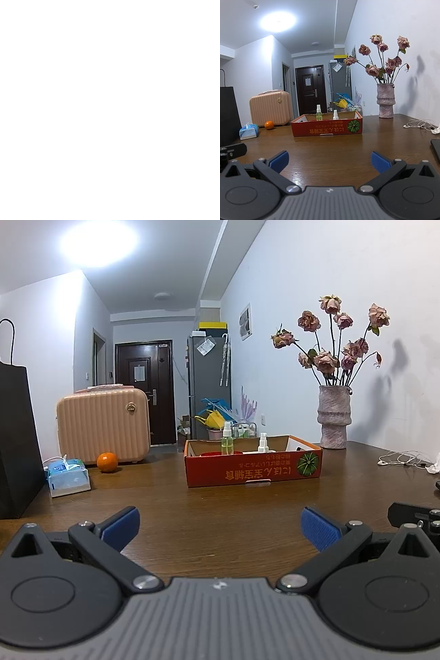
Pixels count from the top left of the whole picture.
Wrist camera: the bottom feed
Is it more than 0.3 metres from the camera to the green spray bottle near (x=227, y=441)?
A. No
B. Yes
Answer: B.
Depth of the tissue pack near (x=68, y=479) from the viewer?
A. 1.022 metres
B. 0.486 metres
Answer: B.
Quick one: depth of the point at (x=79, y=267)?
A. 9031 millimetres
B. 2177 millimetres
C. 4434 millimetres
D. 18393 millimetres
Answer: B.
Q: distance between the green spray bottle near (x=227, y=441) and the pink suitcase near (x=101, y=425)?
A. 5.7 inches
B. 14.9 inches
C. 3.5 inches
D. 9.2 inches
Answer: B.
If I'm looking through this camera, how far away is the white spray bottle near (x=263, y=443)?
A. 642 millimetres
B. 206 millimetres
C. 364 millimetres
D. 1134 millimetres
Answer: A.
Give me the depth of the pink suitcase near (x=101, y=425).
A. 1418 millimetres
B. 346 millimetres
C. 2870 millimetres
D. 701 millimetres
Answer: D.
